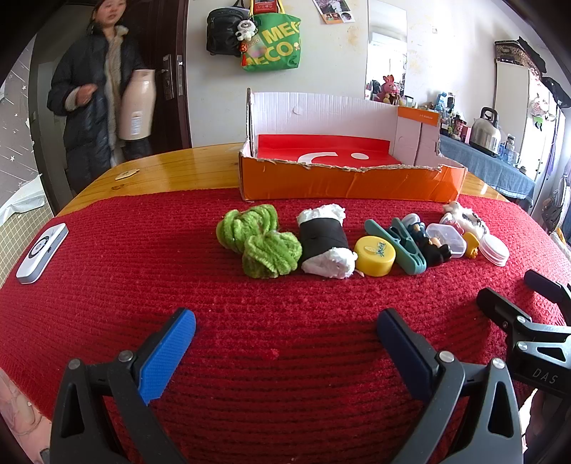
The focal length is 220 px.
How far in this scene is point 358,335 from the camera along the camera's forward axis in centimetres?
11.6

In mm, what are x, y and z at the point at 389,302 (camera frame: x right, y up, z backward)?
(70, -38, -133)

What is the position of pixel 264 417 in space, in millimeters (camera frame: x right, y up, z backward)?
(-10, -81, -81)

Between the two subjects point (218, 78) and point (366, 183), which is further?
point (218, 78)

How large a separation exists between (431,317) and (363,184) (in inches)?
6.18

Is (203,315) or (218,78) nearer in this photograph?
(203,315)

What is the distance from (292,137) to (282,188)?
0.245m

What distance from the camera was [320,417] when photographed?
80mm

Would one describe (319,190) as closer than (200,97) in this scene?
Yes

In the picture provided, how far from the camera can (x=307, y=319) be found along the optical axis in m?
0.126

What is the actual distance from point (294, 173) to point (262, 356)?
0.169m

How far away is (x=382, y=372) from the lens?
9.7cm

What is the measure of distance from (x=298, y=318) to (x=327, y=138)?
401 millimetres

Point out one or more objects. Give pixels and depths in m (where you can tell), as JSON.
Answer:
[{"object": "red knitted cloth", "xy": [143, 286]}, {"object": "dark coat", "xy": [93, 100]}, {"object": "beige flask", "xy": [137, 104]}, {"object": "orange cardboard box", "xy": [350, 178], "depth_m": 0.219}]

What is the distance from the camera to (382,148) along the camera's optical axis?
42.9 centimetres

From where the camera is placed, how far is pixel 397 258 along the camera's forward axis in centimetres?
15.5

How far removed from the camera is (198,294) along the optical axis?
0.139 meters

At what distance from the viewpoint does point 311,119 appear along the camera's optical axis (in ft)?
1.289
